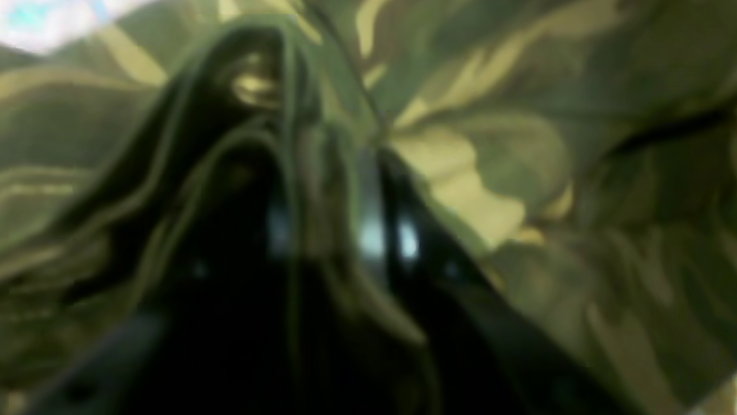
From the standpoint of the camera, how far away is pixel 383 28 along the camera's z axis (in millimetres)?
203

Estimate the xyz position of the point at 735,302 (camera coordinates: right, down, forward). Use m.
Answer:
(0.136, 0.035, 0.208)

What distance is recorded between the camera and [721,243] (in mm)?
213

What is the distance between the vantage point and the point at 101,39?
18.2 cm

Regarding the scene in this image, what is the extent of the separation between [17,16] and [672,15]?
228mm

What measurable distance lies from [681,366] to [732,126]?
0.090 metres

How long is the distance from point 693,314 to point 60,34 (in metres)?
0.243

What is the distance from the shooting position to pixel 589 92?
19.1 centimetres

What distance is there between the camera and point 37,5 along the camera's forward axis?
0.587 feet

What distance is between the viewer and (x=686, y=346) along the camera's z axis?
0.647ft

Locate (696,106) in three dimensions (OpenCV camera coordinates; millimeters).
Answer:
(116, -36, 199)

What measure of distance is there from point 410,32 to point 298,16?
0.041 meters

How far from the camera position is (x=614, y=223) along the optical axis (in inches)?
7.85

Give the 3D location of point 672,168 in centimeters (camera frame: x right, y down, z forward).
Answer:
(11.0, -1.4, 20.4)

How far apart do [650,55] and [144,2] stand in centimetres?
17.8

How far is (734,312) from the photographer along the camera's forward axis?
207mm

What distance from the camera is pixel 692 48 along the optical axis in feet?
0.657
